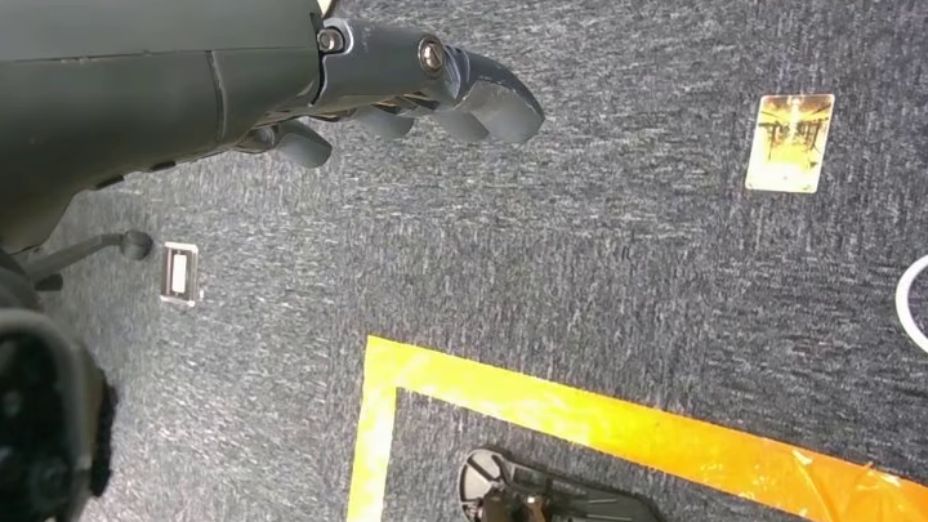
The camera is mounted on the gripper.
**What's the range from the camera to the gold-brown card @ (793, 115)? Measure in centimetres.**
Maybe 46.7 centimetres.

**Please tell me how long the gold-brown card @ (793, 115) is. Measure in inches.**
around 3.2 inches

